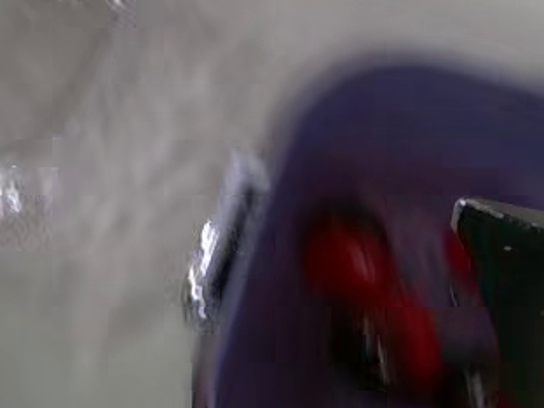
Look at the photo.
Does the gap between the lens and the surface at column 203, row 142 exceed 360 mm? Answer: no
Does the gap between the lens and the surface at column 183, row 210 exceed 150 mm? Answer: yes
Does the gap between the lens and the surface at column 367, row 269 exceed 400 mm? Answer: no
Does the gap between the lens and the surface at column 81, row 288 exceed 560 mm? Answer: no
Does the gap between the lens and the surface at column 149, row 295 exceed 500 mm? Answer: no
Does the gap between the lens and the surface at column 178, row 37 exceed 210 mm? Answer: yes
